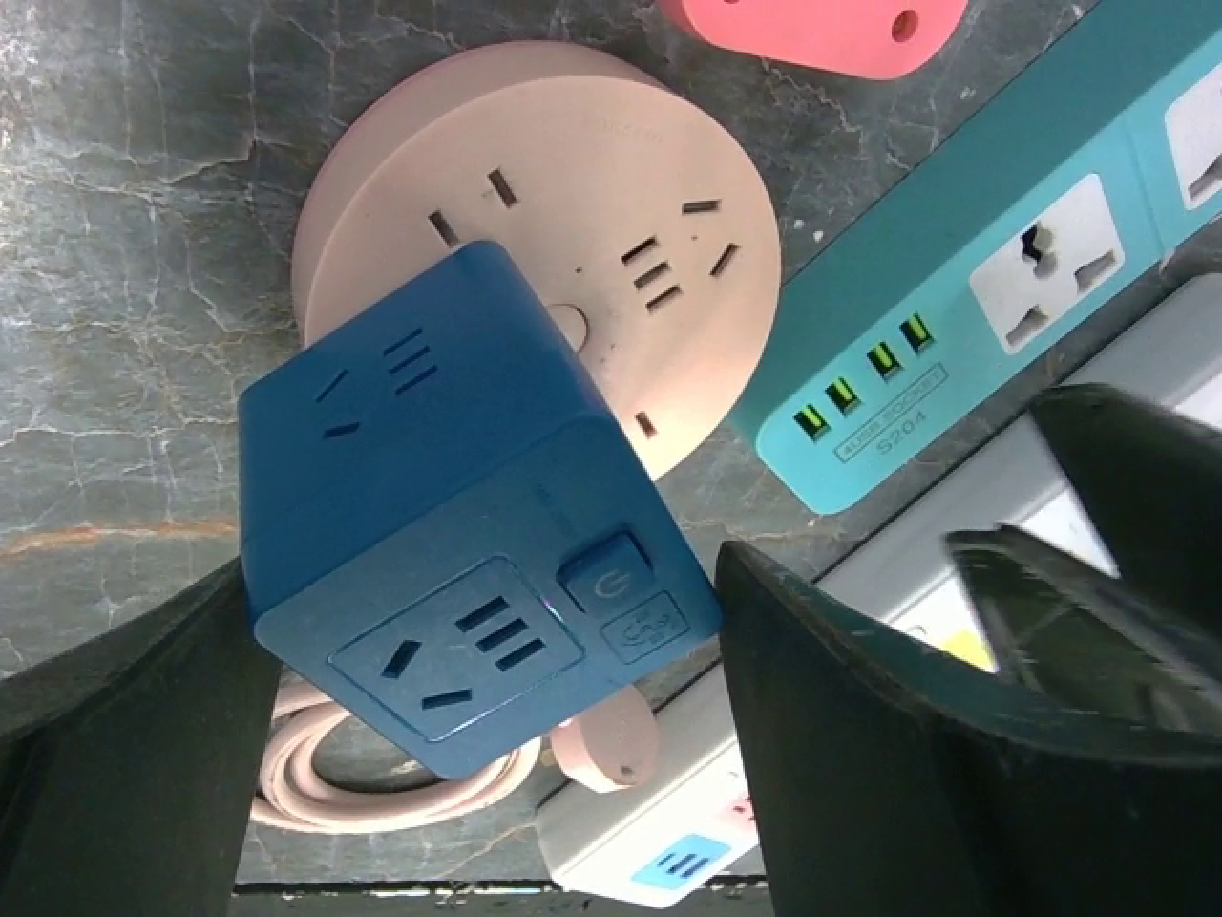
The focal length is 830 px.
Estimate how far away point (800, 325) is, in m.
0.201
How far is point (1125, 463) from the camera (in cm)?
15.5
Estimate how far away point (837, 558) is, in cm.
28.7
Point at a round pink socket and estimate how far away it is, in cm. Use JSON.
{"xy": [583, 211], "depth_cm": 15.4}
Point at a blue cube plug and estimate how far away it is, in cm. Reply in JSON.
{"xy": [470, 518], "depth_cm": 11.1}
